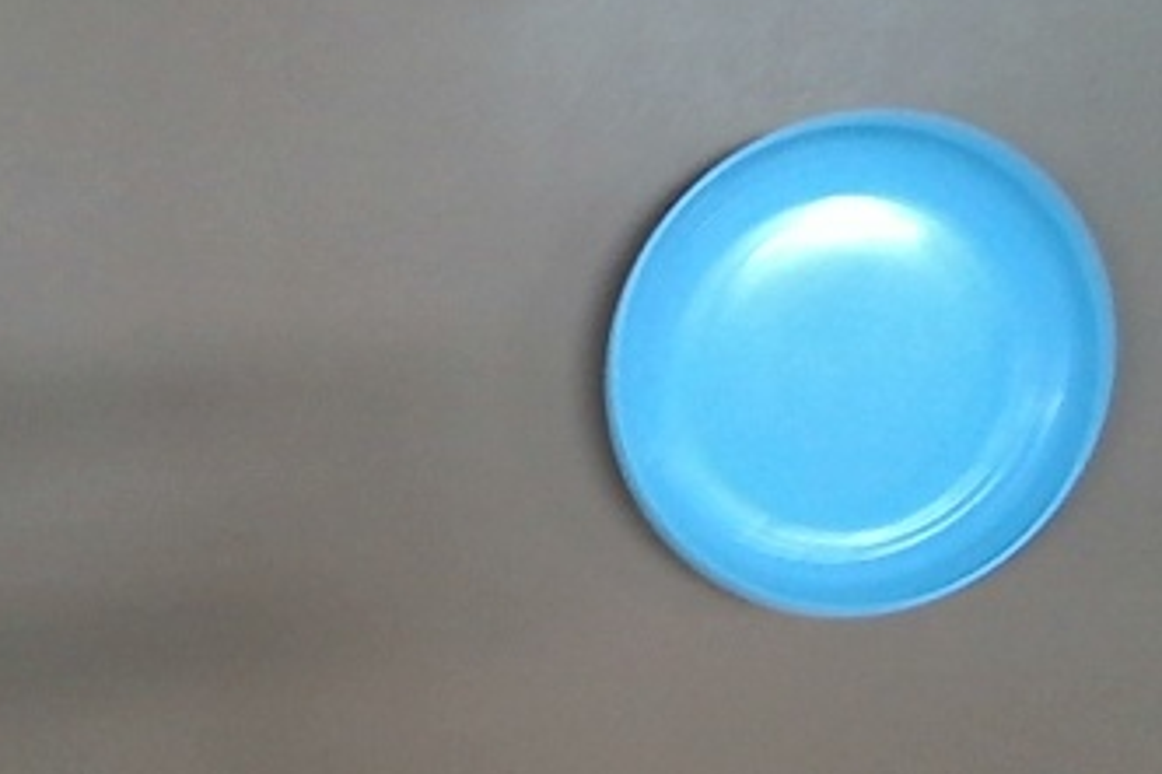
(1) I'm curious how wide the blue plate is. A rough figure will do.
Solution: 20 centimetres
